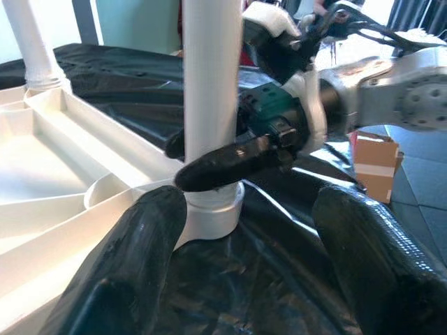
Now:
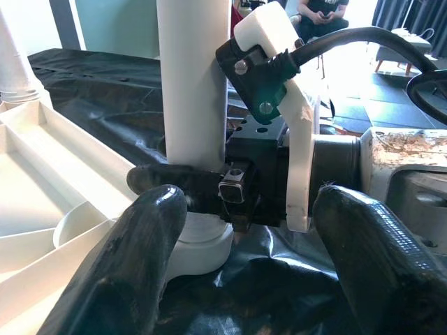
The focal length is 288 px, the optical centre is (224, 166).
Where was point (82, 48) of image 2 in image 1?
[100, 43]
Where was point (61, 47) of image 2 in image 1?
[80, 42]
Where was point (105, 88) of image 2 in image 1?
[122, 80]
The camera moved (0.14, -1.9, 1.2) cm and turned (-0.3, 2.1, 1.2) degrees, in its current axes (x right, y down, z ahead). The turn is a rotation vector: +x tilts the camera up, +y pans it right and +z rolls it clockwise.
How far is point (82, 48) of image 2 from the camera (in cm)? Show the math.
Match in image 1: (100, 43)
Lens distortion: small
With the camera's turn undone = (100, 43) rotated by (0.3, -2.1, -1.2) degrees = (84, 42)
Shift in y = 42 - 48 = -6 px, too small to triangulate
Depth by eye: about 87.5 cm
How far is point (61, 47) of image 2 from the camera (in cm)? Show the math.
Match in image 1: (80, 42)
Lens distortion: small
With the camera's turn undone = (80, 42) rotated by (0.3, -2.1, -1.2) degrees = (64, 41)
Shift in y = 41 - 47 = -6 px, too small to triangulate
Depth by eye: about 81.9 cm
